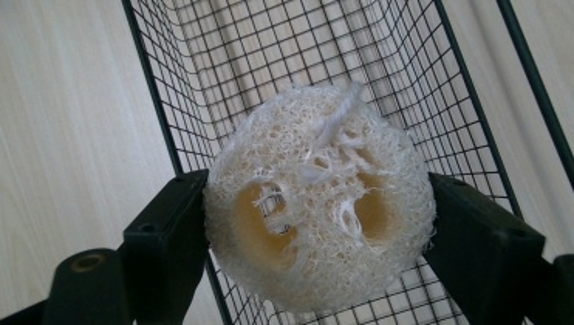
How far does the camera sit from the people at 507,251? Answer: I don't see the people anywhere in the frame.
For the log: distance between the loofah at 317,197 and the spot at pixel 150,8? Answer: 24.4 cm
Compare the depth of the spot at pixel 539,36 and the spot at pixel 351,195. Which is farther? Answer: the spot at pixel 539,36
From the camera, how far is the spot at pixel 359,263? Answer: 7.9 cm
